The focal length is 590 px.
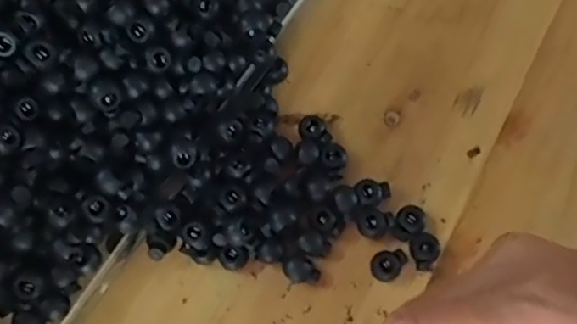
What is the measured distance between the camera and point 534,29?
354 mm

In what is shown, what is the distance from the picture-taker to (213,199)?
310mm

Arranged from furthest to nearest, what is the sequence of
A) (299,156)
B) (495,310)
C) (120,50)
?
(299,156)
(120,50)
(495,310)

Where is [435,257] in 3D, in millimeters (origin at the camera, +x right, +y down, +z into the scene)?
(76, 50, 307)

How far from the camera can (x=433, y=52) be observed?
1.151ft

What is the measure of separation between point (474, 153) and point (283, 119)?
110 millimetres

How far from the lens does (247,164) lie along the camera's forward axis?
0.318 m

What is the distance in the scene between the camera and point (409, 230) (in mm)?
311

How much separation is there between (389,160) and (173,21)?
13.9cm

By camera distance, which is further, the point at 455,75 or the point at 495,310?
the point at 455,75

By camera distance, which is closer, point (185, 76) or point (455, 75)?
point (185, 76)

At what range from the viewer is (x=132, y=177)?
0.308m

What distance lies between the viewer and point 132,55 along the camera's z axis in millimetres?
297

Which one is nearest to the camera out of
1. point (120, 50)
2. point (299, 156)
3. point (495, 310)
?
point (495, 310)

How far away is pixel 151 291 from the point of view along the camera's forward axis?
32.0 cm

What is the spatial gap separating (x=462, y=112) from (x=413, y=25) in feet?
0.201

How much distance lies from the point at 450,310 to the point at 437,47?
0.208m

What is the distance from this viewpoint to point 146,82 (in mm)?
301

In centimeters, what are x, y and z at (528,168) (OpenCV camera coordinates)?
(13.2, 0.3, 32.5)

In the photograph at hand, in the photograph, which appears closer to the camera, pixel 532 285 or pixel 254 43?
pixel 532 285

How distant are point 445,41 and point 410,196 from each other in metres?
0.097

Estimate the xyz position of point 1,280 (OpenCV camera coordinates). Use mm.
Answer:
(-138, 57, 285)

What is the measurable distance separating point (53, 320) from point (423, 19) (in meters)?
0.265
